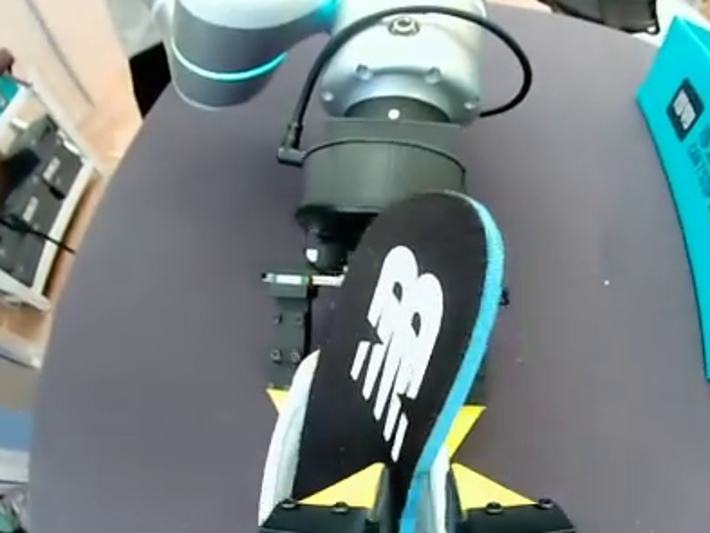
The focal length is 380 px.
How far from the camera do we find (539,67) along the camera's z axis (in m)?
0.393

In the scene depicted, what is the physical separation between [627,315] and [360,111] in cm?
24.2

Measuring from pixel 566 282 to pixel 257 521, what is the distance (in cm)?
28.8

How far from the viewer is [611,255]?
26.3cm

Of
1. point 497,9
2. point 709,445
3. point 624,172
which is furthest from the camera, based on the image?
point 497,9

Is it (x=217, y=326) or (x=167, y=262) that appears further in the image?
(x=167, y=262)

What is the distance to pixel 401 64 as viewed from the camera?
0.174m

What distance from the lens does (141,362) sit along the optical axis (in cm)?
28.6

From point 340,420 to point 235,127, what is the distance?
1.217 ft

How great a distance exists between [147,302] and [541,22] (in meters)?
0.641

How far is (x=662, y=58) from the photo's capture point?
27.8 cm

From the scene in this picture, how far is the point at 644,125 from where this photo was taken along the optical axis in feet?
1.092

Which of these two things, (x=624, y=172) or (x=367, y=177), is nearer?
(x=367, y=177)

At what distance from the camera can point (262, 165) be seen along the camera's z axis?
14.20 inches

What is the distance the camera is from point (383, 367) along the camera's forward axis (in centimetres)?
11.5

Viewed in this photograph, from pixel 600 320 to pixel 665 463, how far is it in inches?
4.89

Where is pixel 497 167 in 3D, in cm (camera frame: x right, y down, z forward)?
(12.4, -9.3, 31.9)

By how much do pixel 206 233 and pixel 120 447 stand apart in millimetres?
203

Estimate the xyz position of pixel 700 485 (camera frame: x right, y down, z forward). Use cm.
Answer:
(25.7, 15.7, 16.1)

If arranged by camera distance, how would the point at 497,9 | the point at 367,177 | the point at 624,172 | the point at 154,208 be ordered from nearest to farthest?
1. the point at 367,177
2. the point at 624,172
3. the point at 154,208
4. the point at 497,9

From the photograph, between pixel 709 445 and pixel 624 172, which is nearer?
pixel 709 445

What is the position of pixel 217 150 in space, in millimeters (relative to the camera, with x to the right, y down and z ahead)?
(-152, -129, 386)

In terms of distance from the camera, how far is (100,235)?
0.368 meters
